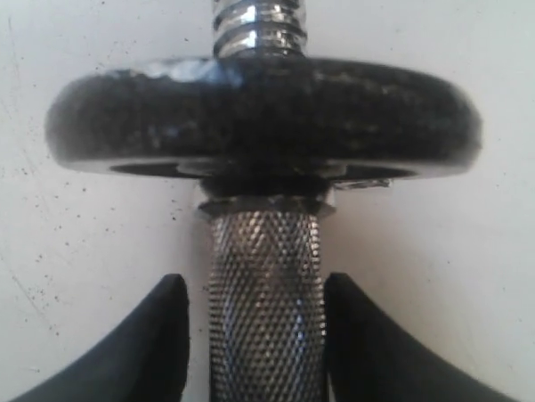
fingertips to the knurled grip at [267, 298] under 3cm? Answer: No
